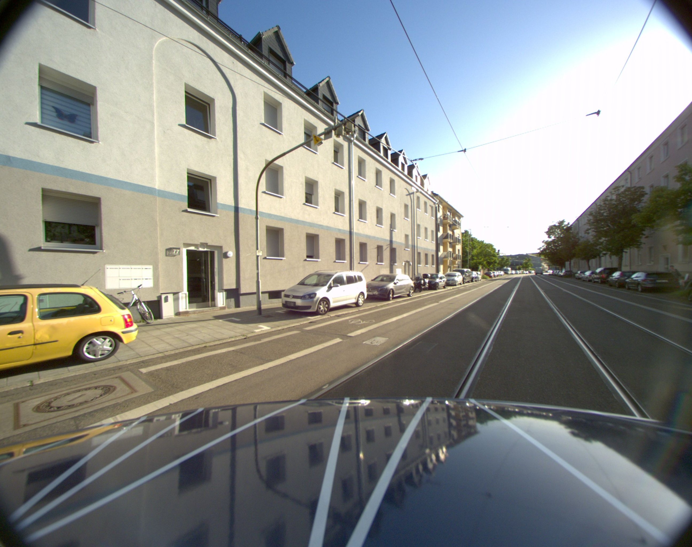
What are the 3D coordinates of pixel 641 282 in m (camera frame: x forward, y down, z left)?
(16.99, 0.45, -20.58)

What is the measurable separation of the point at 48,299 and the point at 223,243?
5.74 metres

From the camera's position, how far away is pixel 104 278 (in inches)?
270

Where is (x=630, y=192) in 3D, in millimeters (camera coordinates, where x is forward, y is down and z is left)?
(24228, -8307, -28190)

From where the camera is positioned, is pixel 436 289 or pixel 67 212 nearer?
pixel 67 212

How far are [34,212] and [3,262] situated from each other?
131cm

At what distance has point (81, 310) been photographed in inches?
188

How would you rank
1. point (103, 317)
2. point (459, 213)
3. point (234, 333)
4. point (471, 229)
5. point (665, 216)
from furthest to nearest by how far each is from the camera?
point (471, 229) → point (459, 213) → point (665, 216) → point (234, 333) → point (103, 317)

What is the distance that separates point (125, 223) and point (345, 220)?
11.2 metres

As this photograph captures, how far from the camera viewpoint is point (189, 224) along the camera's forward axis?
8.68 m

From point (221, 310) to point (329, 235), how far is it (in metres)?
7.46

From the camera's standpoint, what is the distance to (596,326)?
722 cm

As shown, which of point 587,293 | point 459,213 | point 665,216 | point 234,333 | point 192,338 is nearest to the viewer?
point 192,338

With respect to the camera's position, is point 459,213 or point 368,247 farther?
point 459,213

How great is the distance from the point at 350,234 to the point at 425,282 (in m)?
7.38

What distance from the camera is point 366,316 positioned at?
981cm

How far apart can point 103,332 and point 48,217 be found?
4.57 meters

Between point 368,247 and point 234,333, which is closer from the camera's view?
point 234,333

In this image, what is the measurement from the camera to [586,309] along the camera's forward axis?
33.8 ft

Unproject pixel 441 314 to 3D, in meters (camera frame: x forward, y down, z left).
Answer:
(9.58, 1.52, -3.73)

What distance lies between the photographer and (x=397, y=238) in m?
22.6

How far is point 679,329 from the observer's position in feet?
21.9

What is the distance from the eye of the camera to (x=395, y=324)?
26.4ft
